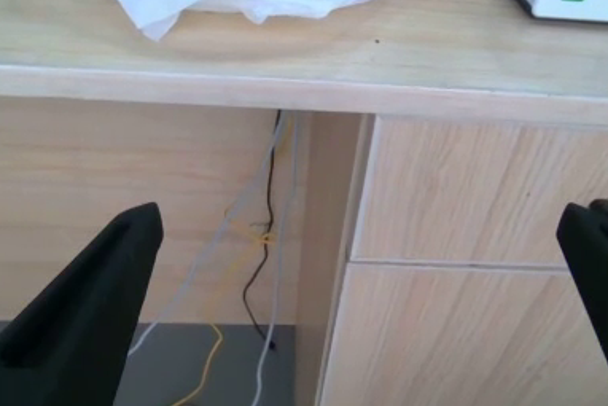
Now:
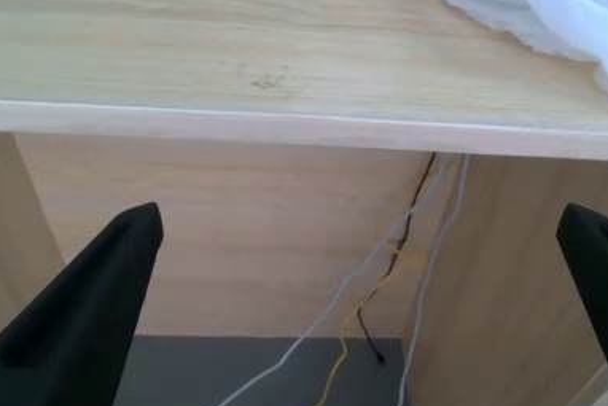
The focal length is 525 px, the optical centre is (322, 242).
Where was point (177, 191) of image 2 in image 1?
[33, 173]
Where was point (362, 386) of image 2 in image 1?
[246, 371]
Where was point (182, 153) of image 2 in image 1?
[25, 133]
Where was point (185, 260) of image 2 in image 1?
[56, 242]
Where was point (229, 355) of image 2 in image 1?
hidden
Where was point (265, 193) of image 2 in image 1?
[117, 174]
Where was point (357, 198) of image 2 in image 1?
[212, 179]
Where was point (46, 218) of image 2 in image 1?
out of view
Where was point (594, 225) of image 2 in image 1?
on the gripper
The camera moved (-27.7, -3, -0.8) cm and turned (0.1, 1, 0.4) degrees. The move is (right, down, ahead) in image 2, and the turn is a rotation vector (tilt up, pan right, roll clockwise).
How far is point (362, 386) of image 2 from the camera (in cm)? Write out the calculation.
In image 1: (246, 371)
Lens distortion: small
With the camera's turn undone = (246, 371) rotated by (-0.1, -1, -0.4) degrees = (237, 373)
Parallax in x = 237 - 362 = -125 px
Pixels from centre = 237 - 322 = -85 px
Depth = (focal length * move right - pixels from centre * move ahead) / parallax = (525 * (-27.7) - (-85) * (-0.8)) / (-125) = (-14542.5 - 68) / (-125) = -14610.5 / (-125) = 116.9 cm
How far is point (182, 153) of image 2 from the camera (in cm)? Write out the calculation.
In image 1: (25, 133)
Lens distortion: small
With the camera's turn undone = (25, 133) rotated by (-0.1, -1, -0.4) degrees = (12, 135)
Parallax in x = 12 - 182 = -170 px
Pixels from centre = 12 - 322 = -310 px
Depth = (focal length * move right - pixels from centre * move ahead) / parallax = (525 * (-27.7) - (-310) * (-0.8)) / (-170) = (-14542.5 - 248) / (-170) = -14790.5 / (-170) = 87.0 cm
